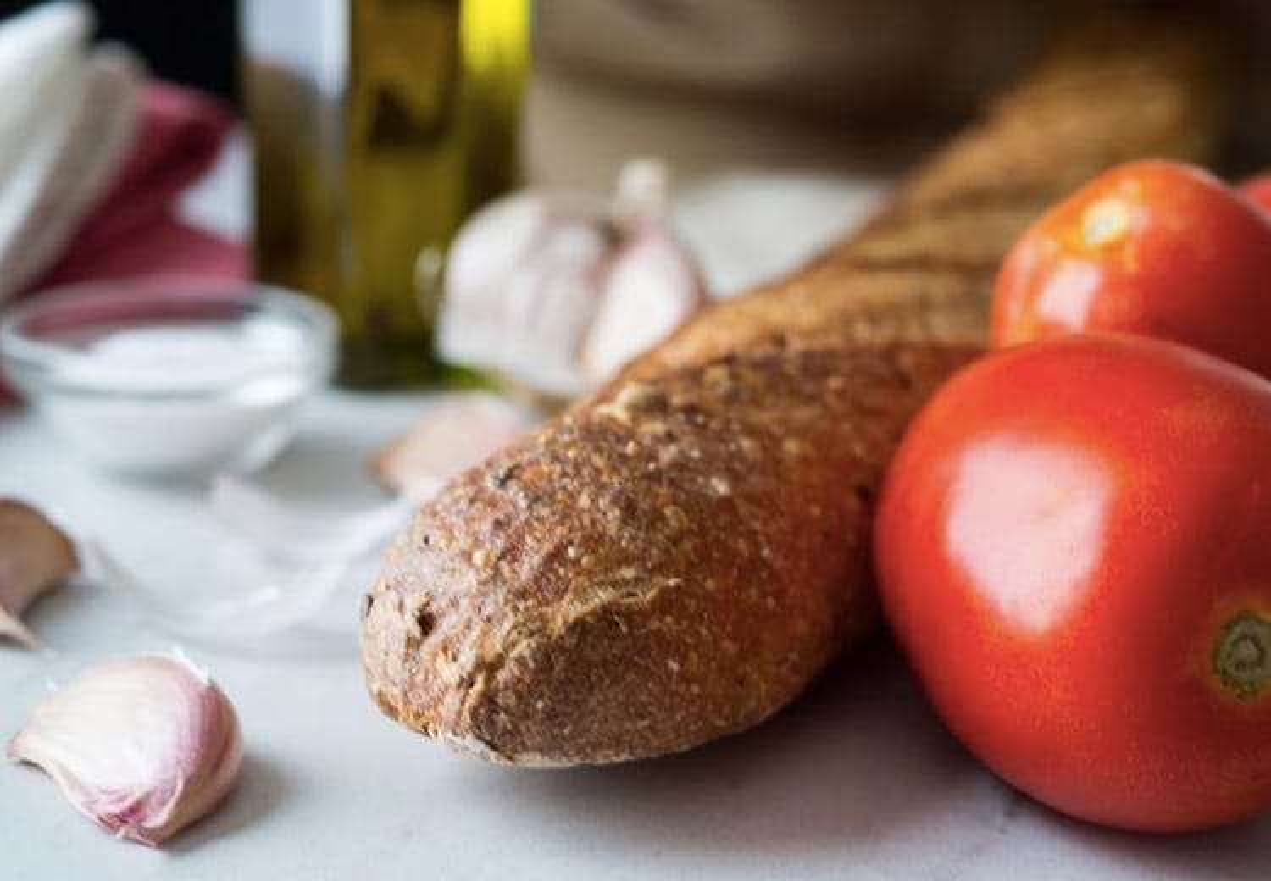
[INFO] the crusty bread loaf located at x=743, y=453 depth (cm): 54
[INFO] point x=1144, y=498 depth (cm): 49
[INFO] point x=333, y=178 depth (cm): 70
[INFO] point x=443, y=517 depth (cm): 51
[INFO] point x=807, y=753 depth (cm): 54
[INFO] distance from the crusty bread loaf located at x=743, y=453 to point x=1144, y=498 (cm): 9
